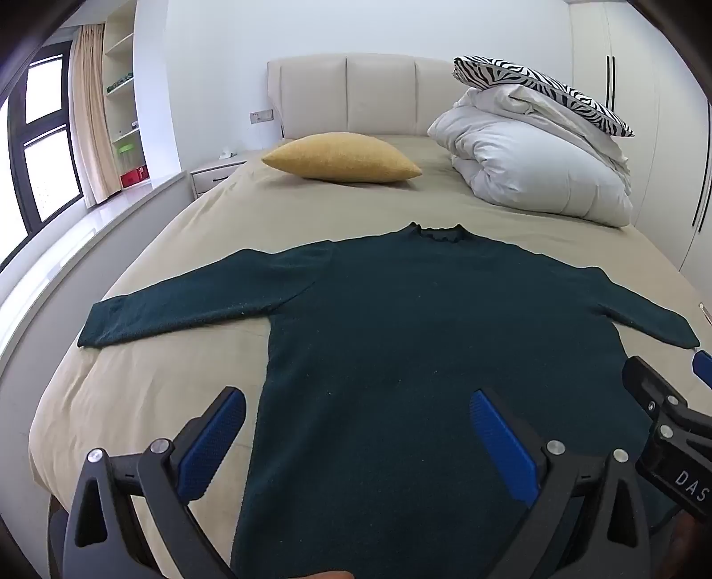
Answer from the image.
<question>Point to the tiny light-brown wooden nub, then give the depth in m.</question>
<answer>The camera can't see the tiny light-brown wooden nub from here.</answer>
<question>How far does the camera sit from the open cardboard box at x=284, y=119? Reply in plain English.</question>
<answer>There isn't an open cardboard box in this view.</answer>
<question>At which pixel can you see the bed, and how far away, in m?</question>
<answer>x=187, y=250, 0.419 meters</answer>
